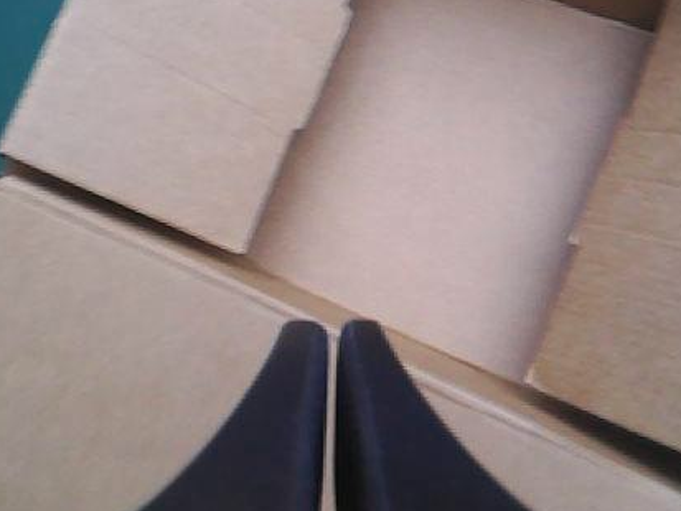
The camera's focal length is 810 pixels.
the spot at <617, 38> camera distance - 0.376 metres
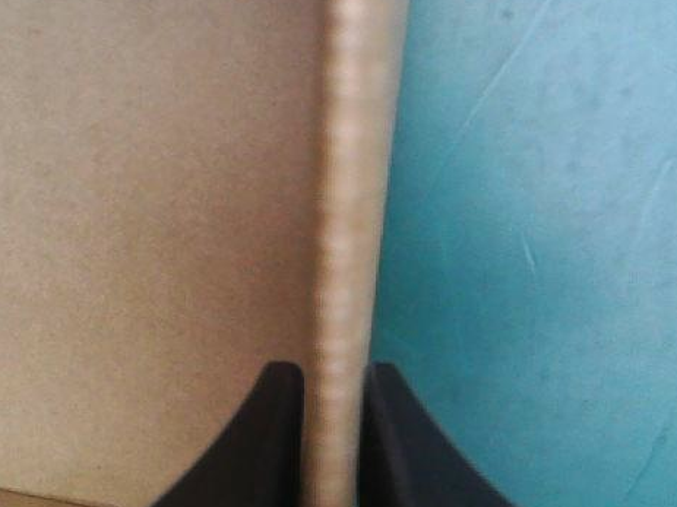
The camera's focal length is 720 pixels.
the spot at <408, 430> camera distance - 0.096 metres
